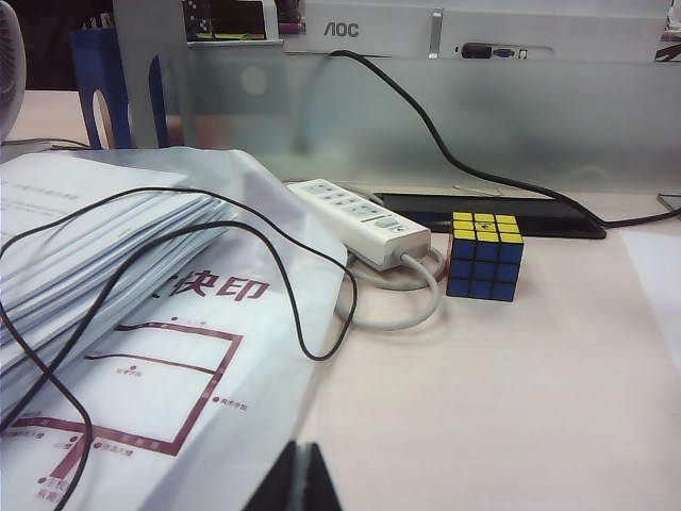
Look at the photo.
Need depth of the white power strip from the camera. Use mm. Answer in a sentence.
It's about 468 millimeters away.
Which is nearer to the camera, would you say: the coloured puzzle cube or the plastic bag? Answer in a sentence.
The plastic bag sits closer.
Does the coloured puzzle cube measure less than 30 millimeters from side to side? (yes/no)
No.
